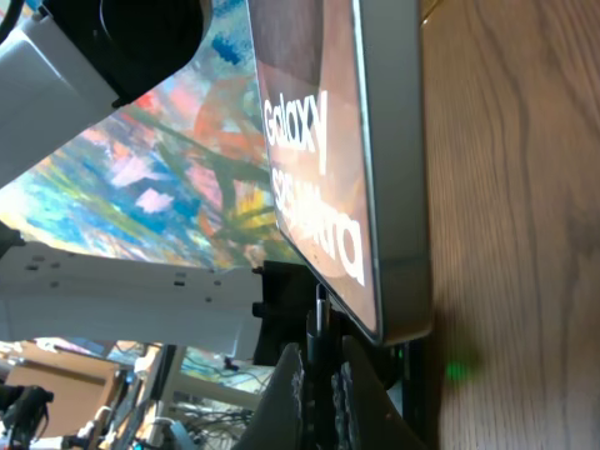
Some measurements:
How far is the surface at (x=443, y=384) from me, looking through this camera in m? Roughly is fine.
0.36
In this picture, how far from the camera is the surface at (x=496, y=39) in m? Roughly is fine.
0.48
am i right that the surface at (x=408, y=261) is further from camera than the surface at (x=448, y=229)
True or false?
False.
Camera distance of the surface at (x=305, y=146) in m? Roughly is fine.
0.08
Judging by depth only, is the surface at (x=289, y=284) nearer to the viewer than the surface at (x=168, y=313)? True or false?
False.
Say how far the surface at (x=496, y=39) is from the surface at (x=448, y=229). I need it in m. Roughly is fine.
0.25
